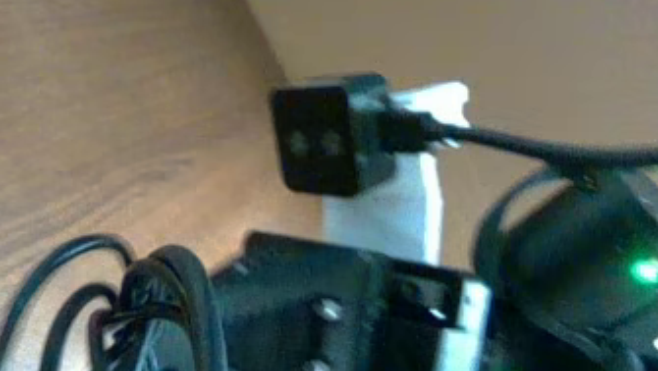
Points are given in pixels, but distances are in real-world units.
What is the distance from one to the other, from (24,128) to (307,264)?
29.1cm

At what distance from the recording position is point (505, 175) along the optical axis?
89.0 cm

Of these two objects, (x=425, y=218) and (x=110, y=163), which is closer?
(x=425, y=218)

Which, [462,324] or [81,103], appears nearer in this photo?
[462,324]

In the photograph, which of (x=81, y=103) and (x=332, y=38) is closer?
(x=81, y=103)

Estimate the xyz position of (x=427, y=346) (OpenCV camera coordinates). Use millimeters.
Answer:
(29, 49, 197)

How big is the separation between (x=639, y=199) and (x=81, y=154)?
360 millimetres

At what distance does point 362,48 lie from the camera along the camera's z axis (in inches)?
34.91

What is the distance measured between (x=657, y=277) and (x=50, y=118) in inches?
14.91

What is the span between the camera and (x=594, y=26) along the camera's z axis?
0.807 m

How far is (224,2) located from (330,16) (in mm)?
146

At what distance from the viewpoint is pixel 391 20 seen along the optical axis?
0.866 meters

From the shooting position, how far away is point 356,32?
0.883m

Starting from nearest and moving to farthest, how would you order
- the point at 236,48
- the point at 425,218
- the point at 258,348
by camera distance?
the point at 258,348 → the point at 425,218 → the point at 236,48

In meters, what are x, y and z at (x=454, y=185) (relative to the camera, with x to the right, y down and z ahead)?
(0.166, 0.002, 0.908)

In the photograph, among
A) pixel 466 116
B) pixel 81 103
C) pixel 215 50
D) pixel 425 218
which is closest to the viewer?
pixel 425 218

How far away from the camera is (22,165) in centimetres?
39.4

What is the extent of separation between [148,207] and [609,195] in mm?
354

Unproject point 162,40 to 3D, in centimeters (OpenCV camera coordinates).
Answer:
(-16.8, -14.6, 63.7)

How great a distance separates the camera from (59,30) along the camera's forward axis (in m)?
0.490

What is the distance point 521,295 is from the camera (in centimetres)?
25.0

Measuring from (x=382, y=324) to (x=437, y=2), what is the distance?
70.7 centimetres

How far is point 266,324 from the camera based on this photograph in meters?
0.199
